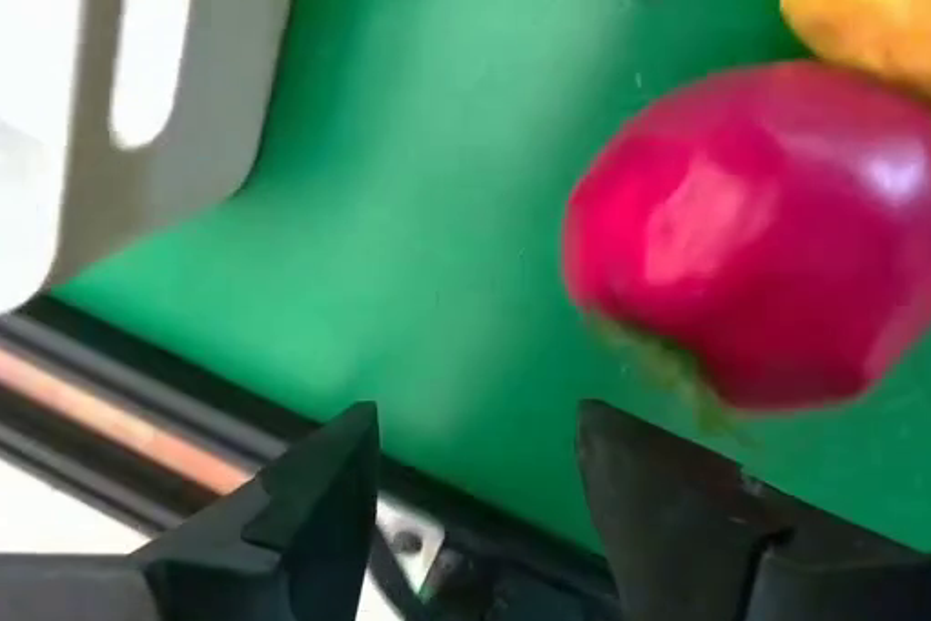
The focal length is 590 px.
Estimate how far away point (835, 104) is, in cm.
9.8
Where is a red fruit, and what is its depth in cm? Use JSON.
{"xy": [762, 237], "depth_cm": 9.4}
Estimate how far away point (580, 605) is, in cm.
17.8
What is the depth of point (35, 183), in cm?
17.1
